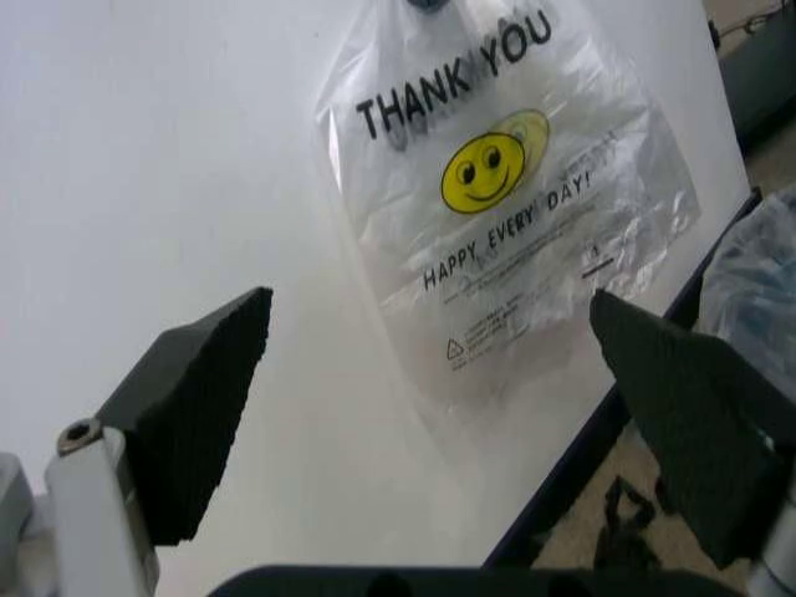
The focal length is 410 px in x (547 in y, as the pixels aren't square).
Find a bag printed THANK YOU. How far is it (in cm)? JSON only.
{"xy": [498, 224], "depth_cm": 45.4}
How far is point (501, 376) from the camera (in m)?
0.45
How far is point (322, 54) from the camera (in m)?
0.42
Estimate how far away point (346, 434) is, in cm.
43.3
